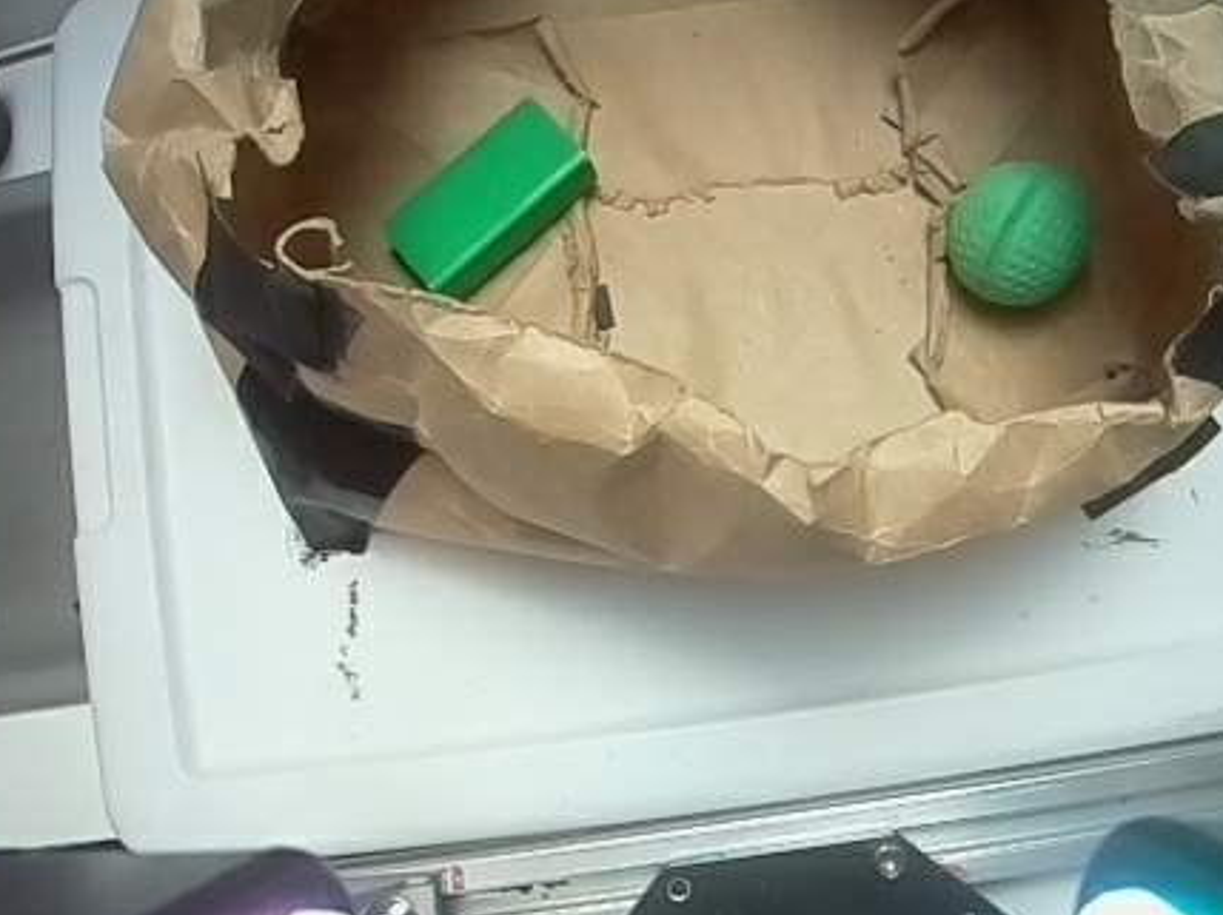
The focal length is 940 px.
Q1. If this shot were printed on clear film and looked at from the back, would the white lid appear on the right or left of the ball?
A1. right

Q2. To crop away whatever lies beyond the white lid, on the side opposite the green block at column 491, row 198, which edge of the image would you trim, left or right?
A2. right

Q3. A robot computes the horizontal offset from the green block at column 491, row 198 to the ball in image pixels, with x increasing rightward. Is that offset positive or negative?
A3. positive

